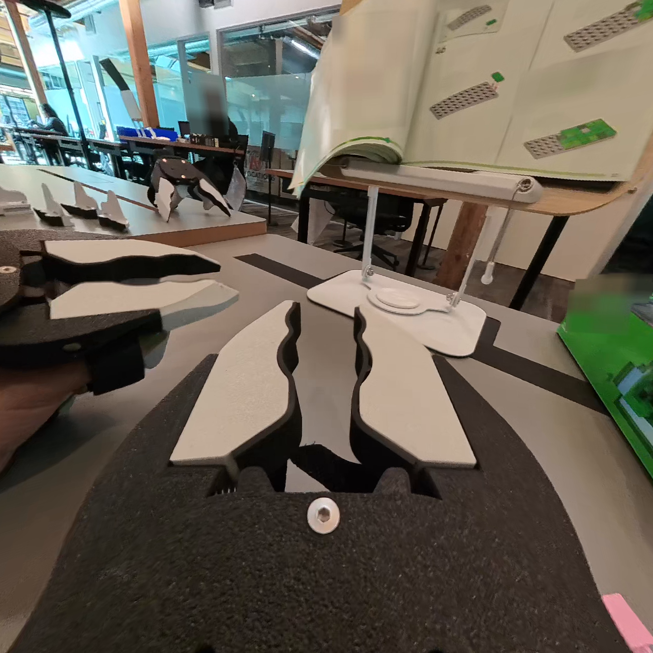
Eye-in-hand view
I want to know how far point [235, 292] is from the camera. I need it in millimeters. Digits only. 183
Is point [430, 136] or is point [306, 73] the farther one from the camera? point [306, 73]
Of point [325, 402] and point [166, 134], which sits deeper in the scene? point [166, 134]
